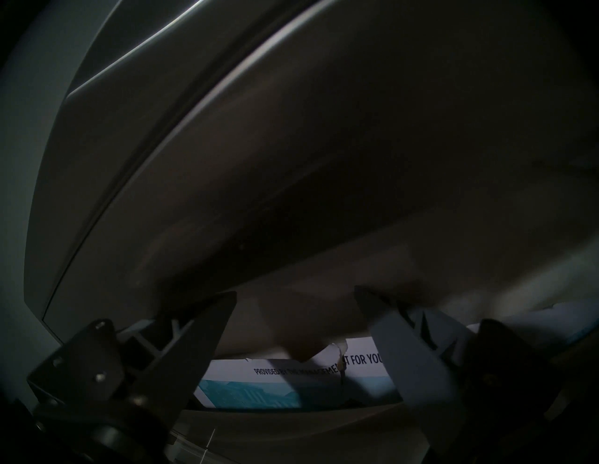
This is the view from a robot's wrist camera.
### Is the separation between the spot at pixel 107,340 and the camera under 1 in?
no

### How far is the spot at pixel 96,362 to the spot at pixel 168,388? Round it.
1 in

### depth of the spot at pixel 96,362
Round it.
2 in

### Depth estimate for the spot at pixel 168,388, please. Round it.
3 in

